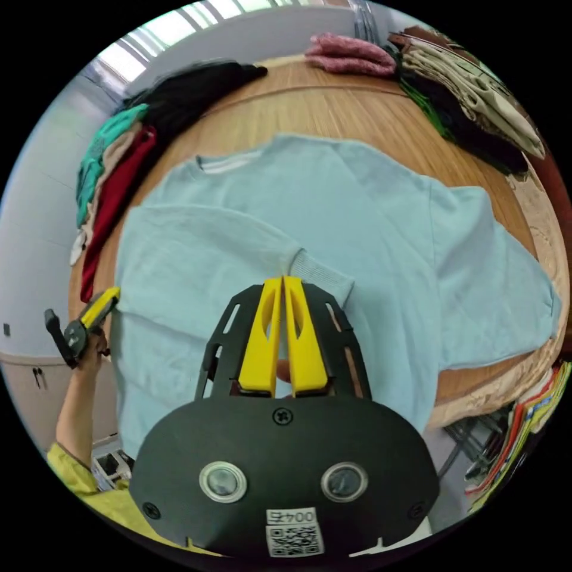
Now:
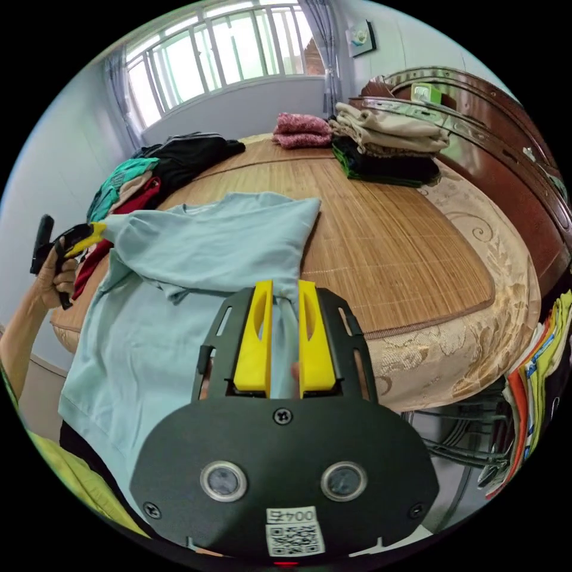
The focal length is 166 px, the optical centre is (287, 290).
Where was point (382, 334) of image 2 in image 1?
[473, 391]
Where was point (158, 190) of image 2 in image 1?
[154, 143]
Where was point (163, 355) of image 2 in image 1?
hidden
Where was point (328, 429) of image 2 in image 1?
on the gripper
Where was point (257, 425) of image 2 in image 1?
on the gripper
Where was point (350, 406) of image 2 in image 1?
on the gripper
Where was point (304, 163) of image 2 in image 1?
[373, 97]
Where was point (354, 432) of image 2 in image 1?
on the gripper
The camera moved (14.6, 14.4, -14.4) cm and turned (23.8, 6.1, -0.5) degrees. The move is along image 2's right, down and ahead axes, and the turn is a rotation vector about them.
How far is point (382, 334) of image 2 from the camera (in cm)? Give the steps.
Match in image 1: (473, 391)
Lens distortion: too large to triangulate
Depth by eye ~ 22.5 cm
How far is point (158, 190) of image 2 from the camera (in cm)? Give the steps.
Match in image 1: (154, 143)
Lens distortion: too large to triangulate
Depth by eye ~ 60.5 cm
